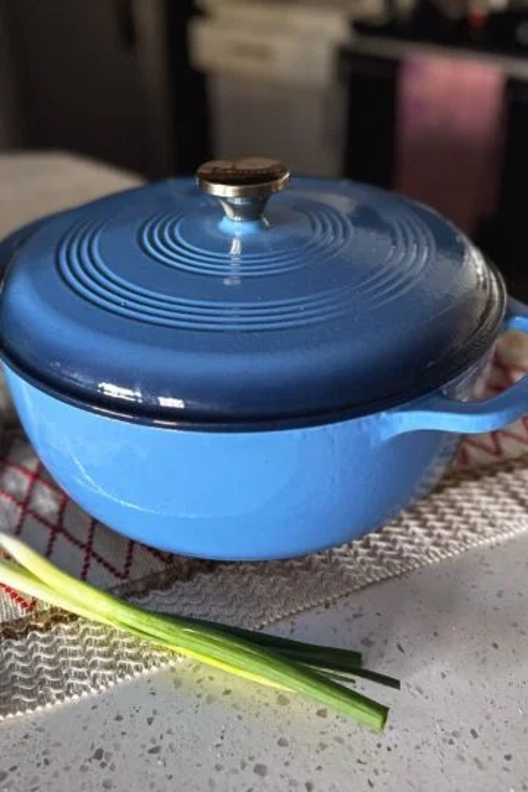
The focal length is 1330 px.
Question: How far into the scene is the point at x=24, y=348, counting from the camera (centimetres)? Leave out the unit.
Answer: 66.5

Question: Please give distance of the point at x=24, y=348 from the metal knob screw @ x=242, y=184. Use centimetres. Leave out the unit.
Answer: 14.1

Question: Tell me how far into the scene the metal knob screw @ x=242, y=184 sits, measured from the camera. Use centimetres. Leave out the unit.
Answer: 69.3

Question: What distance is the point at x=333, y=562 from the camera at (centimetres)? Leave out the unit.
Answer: 72.9

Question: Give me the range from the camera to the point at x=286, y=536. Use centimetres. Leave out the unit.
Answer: 67.6

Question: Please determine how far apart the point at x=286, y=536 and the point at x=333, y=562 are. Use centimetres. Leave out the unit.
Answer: 6.2

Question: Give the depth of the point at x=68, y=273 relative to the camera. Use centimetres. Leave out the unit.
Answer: 69.4

